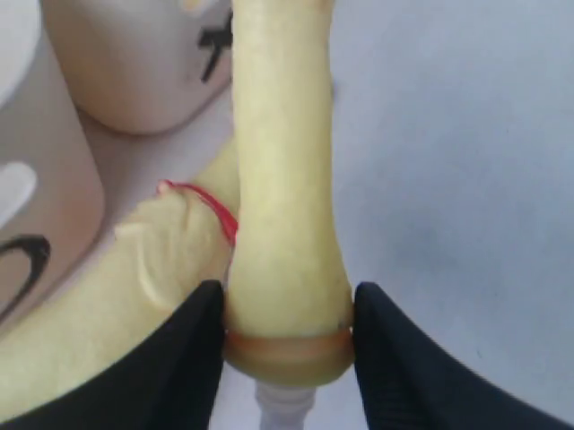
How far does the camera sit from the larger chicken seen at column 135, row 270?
It's 184 mm away.
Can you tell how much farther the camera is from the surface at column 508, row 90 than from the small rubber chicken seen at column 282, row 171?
Estimated 270 mm.
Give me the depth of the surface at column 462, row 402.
Around 66 mm.
